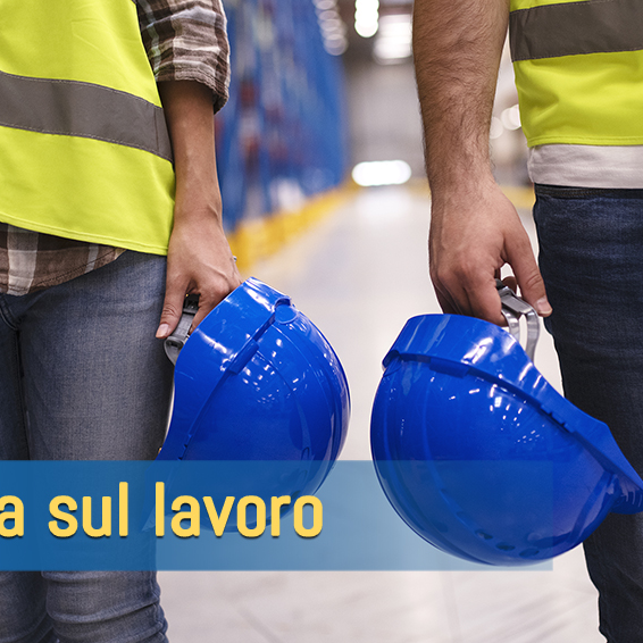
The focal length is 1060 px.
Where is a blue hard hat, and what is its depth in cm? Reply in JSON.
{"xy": [481, 428], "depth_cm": 92.7}
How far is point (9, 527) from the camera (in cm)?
117.1
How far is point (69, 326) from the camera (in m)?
1.092
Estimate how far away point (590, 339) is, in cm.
107.8
